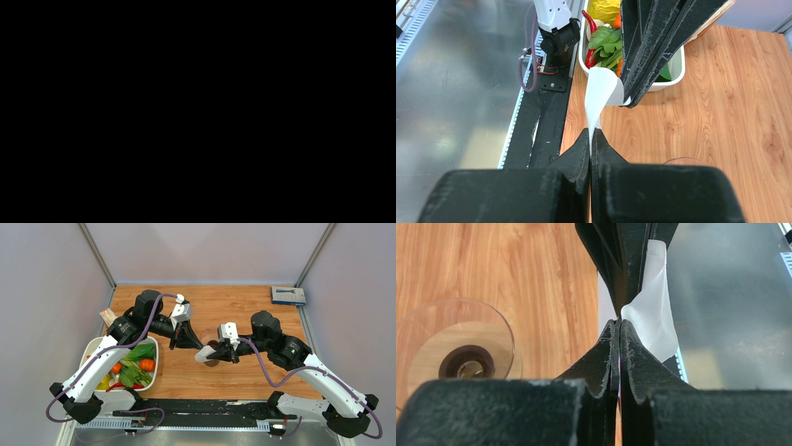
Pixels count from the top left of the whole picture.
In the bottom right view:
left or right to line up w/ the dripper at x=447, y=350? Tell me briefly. Left, no doubt.
